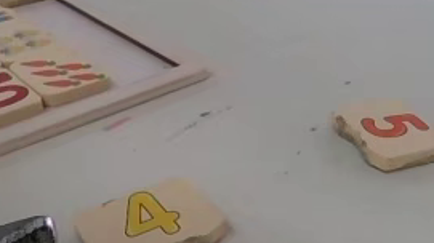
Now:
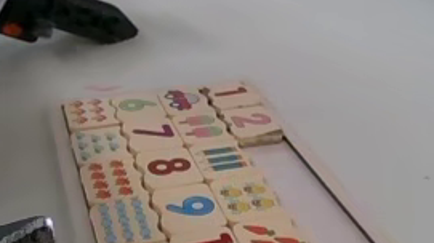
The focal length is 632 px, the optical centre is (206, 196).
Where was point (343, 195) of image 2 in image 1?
[120, 26]
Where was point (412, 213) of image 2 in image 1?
[192, 30]
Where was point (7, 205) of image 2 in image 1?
out of view
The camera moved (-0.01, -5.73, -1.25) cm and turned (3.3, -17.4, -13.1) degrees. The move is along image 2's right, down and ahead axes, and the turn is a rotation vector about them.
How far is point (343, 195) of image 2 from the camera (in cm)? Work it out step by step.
Match in image 1: (120, 26)
Lens distortion: small
With the camera's turn undone = (120, 26) rotated by (-3.3, 17.4, 13.1) degrees = (349, 69)
Shift in y = 69 - 195 = -126 px
Pixels from centre = 69 - 196 = -127 px
Depth = (focal length * move down - pixels from centre * move ahead) / shift = (632 * (-5.73) - (-127) * (-1.25)) / (-126) = (-3621.36 - 158.75) / (-126) = -3780.11 / (-126) = 30.0 cm
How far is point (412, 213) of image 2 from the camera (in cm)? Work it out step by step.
Match in image 1: (192, 30)
Lens distortion: small
With the camera's turn undone = (192, 30) rotated by (-3.3, 17.4, 13.1) degrees = (422, 85)
Shift in y = 85 - 213 = -128 px
Pixels from centre = 85 - 196 = -111 px
Depth = (focal length * move down - pixels from centre * move ahead) / shift = (632 * (-5.73) - (-111) * (-1.25)) / (-128) = (-3621.36 - 138.75) / (-128) = -3760.11 / (-128) = 29.4 cm
